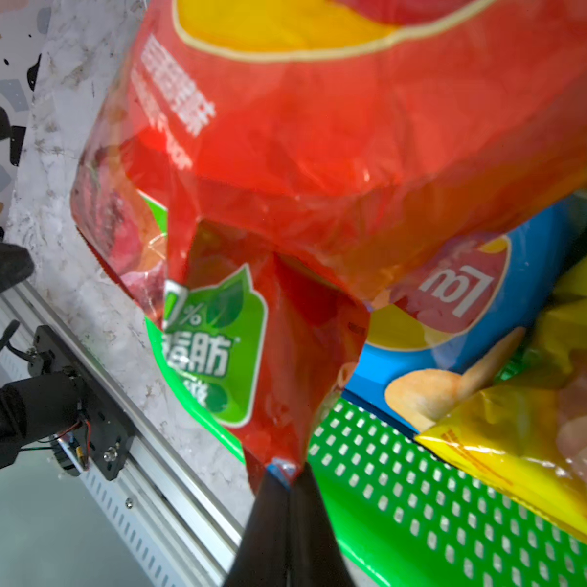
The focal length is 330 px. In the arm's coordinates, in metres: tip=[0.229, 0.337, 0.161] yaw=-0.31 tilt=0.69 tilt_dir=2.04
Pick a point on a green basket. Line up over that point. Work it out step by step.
Green basket: at (425, 527)
Going straight down, the gripper lands at: (372, 402)
Gap right in the image ≈ 0.027 m
Gap up in the image ≈ -0.042 m
Image right, in the arm's axes = (cos(yaw), sin(yaw)) = (cos(-0.31), sin(-0.31)) = (0.952, -0.305)
Image up, in the arm's axes = (-sin(yaw), cos(yaw)) = (0.305, 0.952)
Move = gap right × image right + gap up × image up = 0.027 × (0.952, -0.305) + (-0.042) × (0.305, 0.952) = (0.013, -0.048) m
Target = tip + move = (0.229, 0.337) + (0.013, -0.048) = (0.242, 0.289) m
Distance to move = √(0.013² + (-0.048)²) = 0.050 m
Lined up before the move (within 0.02 m)? 0.050 ≥ 0.02, so no
